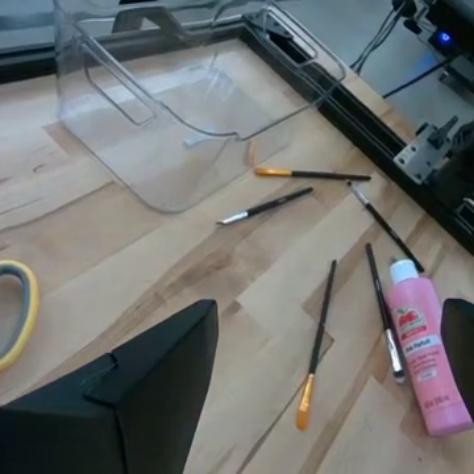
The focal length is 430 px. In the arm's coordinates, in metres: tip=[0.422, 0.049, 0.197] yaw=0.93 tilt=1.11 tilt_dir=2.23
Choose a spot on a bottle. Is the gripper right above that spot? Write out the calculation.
Bottle: at (424, 349)
Going straight down, the gripper lands at: (142, 473)
Gap right in the picture ≈ 0.213 m
Gap up in the picture ≈ 0.113 m
Picture right, in the arm's axes = (cos(yaw), sin(yaw)) = (cos(0.93), sin(0.93)) = (0.598, 0.802)
Picture up, in the arm's axes = (-sin(yaw), cos(yaw)) = (-0.802, 0.598)
Move = gap right × picture right + gap up × picture up = 0.213 × (0.598, 0.802) + 0.113 × (-0.802, 0.598) = (0.037, 0.238) m
New position = tip + move = (0.422, 0.049) + (0.037, 0.238) = (0.459, 0.287) m
Distance to move = √(0.037² + 0.238²) = 0.241 m
Lined up (within 0.02 m)? 0.241 ≥ 0.02, so no
